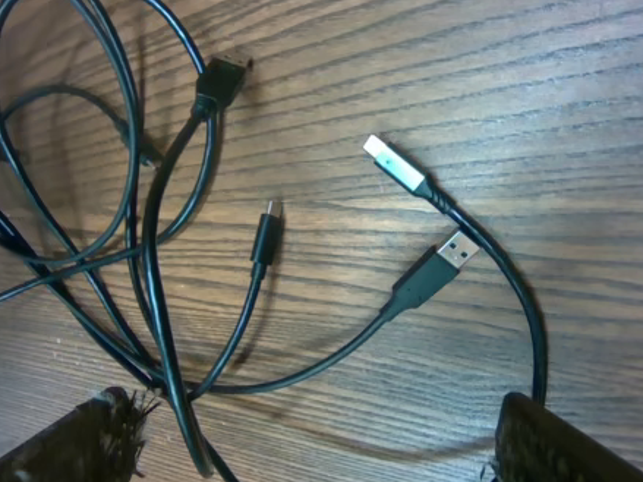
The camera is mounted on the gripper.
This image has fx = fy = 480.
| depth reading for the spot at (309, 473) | 23.6 centimetres |
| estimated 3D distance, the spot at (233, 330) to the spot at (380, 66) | 14.5 centimetres |
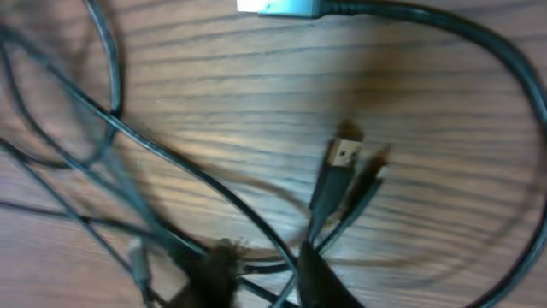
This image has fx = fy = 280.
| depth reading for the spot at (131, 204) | 18.1 centimetres |
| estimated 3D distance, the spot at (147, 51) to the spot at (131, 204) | 10.2 centimetres |
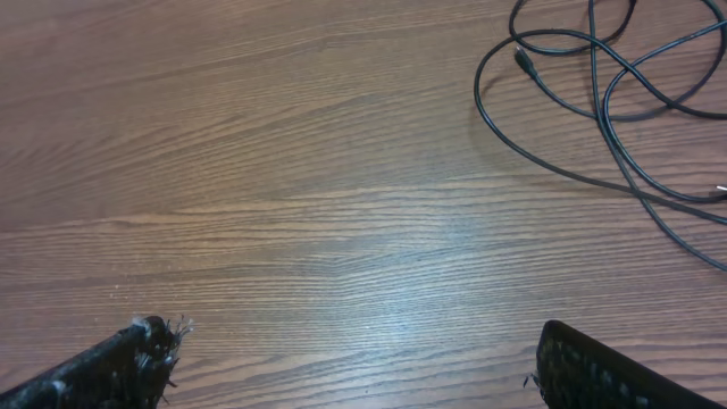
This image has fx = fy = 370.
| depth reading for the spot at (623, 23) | 40.4 centimetres |
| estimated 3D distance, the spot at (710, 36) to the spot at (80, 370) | 56.3 centimetres |
